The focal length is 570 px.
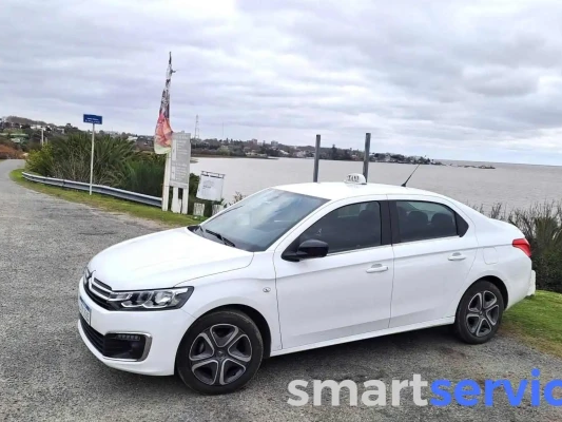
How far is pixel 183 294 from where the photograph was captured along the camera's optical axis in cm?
413

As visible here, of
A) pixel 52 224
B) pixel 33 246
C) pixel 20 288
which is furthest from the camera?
pixel 52 224

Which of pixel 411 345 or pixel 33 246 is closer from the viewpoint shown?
pixel 411 345

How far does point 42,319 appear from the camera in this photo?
19.4 feet

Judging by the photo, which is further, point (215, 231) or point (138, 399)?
point (215, 231)

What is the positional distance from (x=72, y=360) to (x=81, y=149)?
74.3 feet

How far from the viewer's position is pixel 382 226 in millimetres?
5165

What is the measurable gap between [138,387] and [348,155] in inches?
452

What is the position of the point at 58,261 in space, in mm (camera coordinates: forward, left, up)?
(8792, 3377, -761)

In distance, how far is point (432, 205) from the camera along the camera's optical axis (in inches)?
219

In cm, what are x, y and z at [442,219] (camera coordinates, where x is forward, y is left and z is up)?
(556, -159, -9)

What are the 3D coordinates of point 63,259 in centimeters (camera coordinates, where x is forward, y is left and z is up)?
(897, 337, -74)

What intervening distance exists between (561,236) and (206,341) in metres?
11.6

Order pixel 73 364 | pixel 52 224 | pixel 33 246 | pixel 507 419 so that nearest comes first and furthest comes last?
pixel 507 419
pixel 73 364
pixel 33 246
pixel 52 224

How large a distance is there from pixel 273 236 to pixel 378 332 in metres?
1.29

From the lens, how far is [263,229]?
16.4 feet

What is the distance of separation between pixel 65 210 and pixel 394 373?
13189 millimetres

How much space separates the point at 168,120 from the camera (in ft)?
55.4

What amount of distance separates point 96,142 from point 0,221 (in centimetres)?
1303

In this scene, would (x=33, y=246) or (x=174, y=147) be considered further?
(x=174, y=147)

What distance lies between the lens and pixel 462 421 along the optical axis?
401cm

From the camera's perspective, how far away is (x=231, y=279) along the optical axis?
4.28 metres

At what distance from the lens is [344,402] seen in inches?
167
